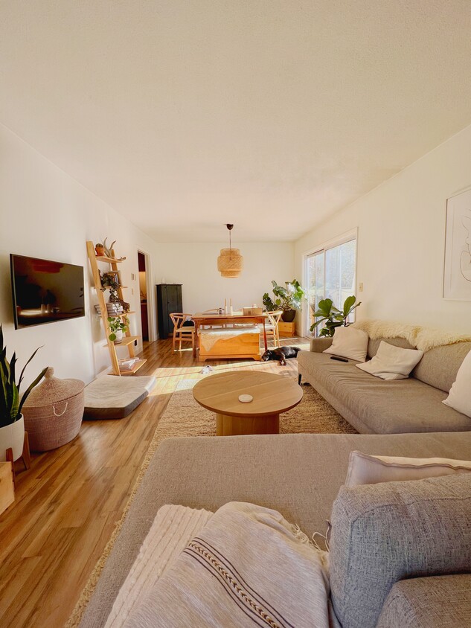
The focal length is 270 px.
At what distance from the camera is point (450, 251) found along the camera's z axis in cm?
234

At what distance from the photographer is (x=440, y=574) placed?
494 mm

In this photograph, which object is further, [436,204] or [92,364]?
[92,364]

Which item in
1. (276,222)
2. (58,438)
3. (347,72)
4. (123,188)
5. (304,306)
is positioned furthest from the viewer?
(304,306)

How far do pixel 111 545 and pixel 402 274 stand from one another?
11.0 feet

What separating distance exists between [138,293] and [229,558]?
495 centimetres

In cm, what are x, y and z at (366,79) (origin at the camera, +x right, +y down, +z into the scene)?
(79, -142, 162)

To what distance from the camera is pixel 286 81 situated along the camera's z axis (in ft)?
5.35

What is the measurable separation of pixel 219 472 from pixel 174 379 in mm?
2556

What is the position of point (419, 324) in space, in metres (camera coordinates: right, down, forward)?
(1.90, 0.10, 2.78)

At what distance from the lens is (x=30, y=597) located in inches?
42.5

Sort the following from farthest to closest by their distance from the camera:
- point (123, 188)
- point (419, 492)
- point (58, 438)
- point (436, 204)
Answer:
point (123, 188) → point (436, 204) → point (58, 438) → point (419, 492)

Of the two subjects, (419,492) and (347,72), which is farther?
(347,72)

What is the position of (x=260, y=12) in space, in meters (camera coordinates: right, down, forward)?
(0.11, -1.39, 1.24)

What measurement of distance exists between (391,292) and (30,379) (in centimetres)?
378

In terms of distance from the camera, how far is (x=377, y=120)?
202 cm

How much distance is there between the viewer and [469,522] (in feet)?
1.70

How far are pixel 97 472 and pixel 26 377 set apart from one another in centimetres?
104

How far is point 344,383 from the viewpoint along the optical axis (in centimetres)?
226

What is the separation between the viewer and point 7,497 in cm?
152

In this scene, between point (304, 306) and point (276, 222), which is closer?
point (276, 222)

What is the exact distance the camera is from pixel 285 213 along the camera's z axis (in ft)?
14.8

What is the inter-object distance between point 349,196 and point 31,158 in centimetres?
364
